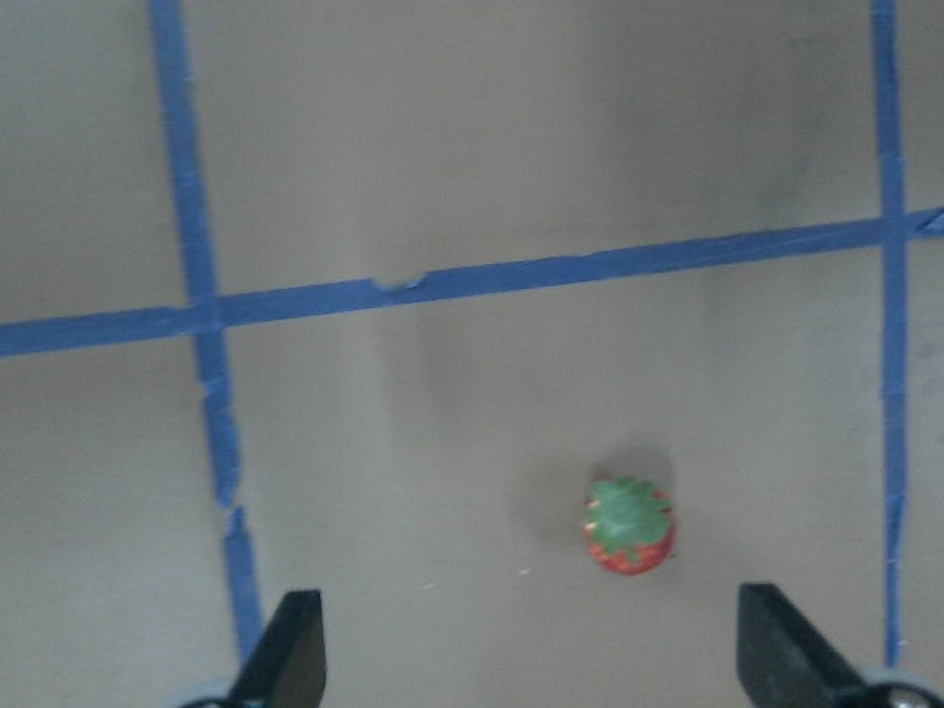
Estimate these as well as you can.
What does the arm have to do, in the gripper's frame, to bring its fingertips to the strawberry?
[A] 4 centimeters left, then 0 centimeters up, then 6 centimeters forward
[B] 4 centimeters right, then 0 centimeters up, then 6 centimeters forward
Answer:
B
